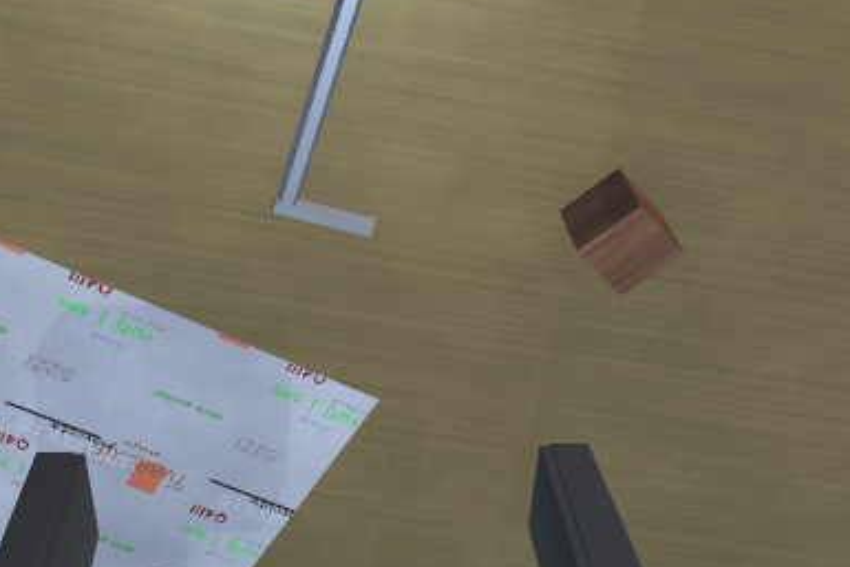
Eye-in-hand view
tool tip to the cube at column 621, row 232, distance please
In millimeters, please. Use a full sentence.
From the fingertips, the distance to the cube at column 621, row 232 comes to 113 millimeters.

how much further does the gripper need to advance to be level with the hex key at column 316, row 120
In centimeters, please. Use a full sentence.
The hex key at column 316, row 120 lies ahead of the gripper tips, along the gripper axis, by 10.0 centimeters.

